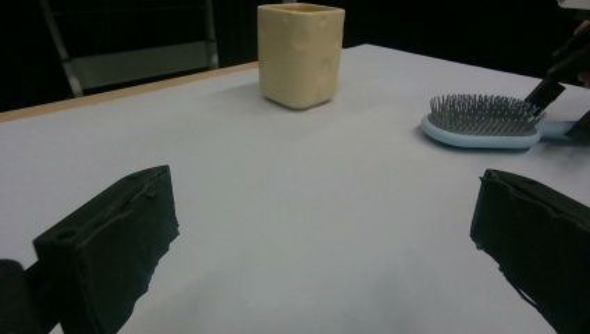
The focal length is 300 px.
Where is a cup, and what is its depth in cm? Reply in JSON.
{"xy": [299, 27], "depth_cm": 32.2}
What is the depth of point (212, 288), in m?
0.165
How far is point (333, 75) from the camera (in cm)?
38.1
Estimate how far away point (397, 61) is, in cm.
59.3
